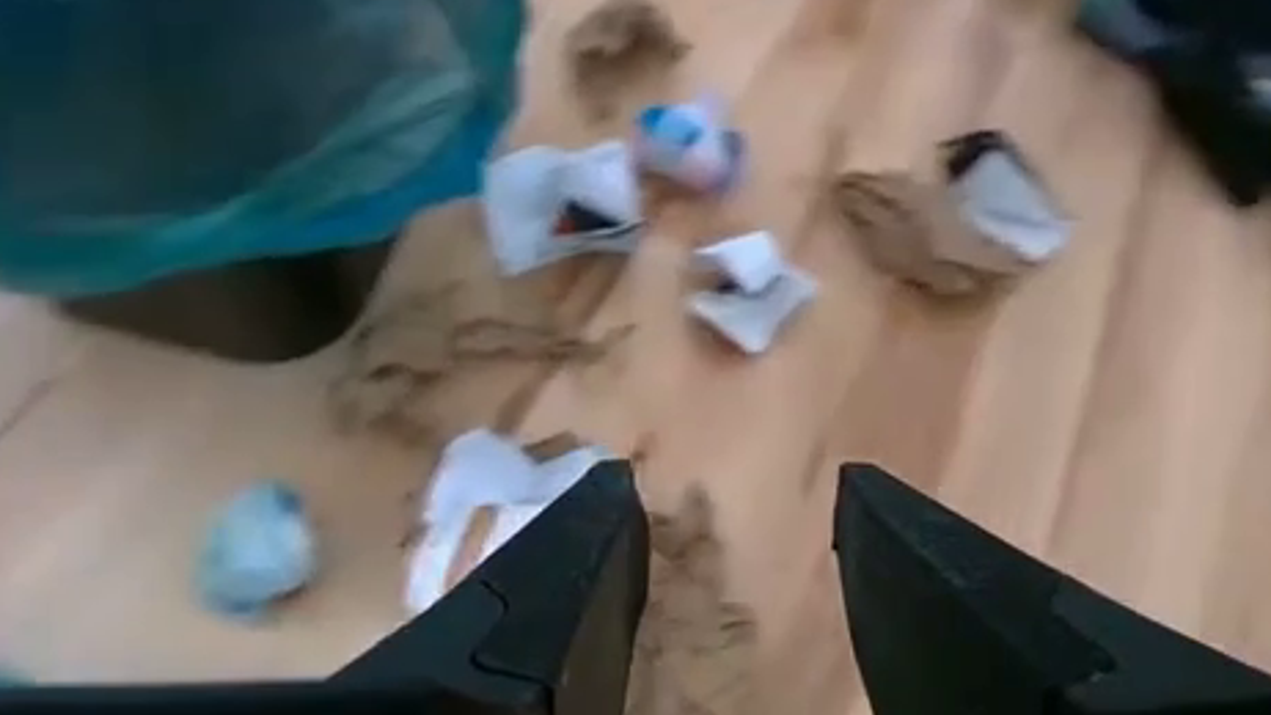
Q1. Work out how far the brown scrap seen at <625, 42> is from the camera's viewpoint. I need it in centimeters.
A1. 50.1

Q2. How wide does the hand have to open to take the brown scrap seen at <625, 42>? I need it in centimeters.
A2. 4.5

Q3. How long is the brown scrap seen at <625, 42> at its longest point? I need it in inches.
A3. 2.5

